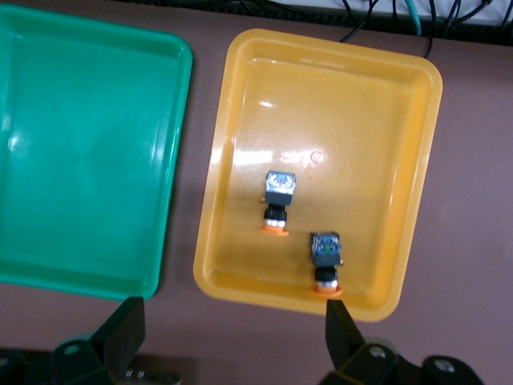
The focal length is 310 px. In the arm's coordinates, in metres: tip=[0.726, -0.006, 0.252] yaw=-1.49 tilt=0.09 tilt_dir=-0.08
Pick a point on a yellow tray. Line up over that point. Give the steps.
Yellow tray: at (339, 115)
Going straight down, the gripper lands at: (246, 233)
Offset right in the picture: about 0.124 m
Offset up in the picture: about 0.153 m
Picture right, in the arm's axes = (cos(yaw), sin(yaw)) = (cos(-1.49), sin(-1.49)) = (0.081, -0.997)
Picture up, in the arm's axes = (-sin(yaw), cos(yaw)) = (0.997, 0.081)
Move = offset right * picture right + offset up * picture up = 0.124 * (0.081, -0.997) + 0.153 * (0.997, 0.081) = (0.163, -0.111) m
Goal = tip + move = (0.726, -0.006) + (0.163, -0.111) = (0.889, -0.117) m
Length of the move = sqrt(0.163^2 + (-0.111)^2) = 0.197 m
Lined up already (within 0.02 m)? 0.197 >= 0.02, so no
